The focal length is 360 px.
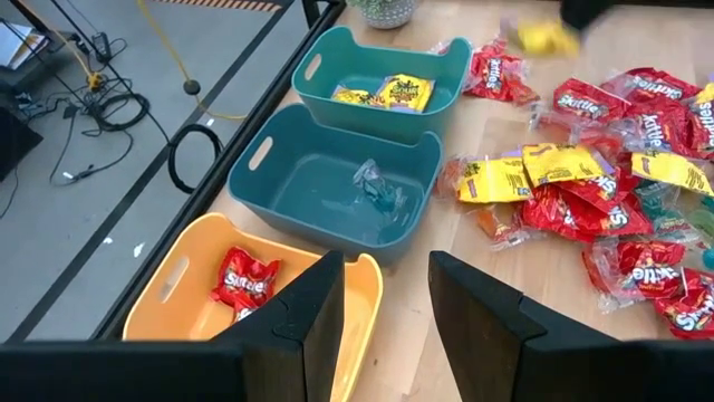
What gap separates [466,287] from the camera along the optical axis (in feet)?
0.257

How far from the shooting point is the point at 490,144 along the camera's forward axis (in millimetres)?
450

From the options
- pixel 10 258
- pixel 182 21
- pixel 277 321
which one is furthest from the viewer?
pixel 182 21

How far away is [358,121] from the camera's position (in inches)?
16.71

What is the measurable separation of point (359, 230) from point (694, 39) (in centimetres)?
53.3

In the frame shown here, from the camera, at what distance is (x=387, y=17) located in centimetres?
57.1

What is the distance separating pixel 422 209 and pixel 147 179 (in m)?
1.725

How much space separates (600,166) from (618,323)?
0.517 ft

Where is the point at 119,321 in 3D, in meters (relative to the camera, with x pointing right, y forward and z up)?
(-0.253, 0.377, -0.123)

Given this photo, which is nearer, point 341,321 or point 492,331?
point 492,331

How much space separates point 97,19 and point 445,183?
326.6 centimetres

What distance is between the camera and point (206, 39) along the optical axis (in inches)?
88.61

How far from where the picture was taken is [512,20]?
1.877 ft

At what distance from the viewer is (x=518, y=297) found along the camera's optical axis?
0.073 metres

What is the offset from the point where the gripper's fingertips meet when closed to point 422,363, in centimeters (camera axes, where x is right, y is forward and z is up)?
(4.6, 21.6, -12.5)

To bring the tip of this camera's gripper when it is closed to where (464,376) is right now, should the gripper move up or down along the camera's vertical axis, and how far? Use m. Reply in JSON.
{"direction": "down", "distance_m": 0.019}

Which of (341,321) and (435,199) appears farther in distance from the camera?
(435,199)

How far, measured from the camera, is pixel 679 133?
1.310 feet

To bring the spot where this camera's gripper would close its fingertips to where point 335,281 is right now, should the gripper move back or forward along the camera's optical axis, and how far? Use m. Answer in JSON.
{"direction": "back", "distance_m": 0.026}

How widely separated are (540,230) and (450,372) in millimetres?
169

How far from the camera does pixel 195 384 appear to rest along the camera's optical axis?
3.5cm

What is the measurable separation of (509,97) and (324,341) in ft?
1.606

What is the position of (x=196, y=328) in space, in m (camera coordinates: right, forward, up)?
(-0.167, 0.368, -0.127)

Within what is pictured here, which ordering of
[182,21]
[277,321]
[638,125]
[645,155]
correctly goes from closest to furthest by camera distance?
1. [277,321]
2. [645,155]
3. [638,125]
4. [182,21]

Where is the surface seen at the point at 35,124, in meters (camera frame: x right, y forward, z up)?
(-1.877, 2.065, 0.461)

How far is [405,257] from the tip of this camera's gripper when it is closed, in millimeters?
280

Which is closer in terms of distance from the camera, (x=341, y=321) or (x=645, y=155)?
(x=341, y=321)
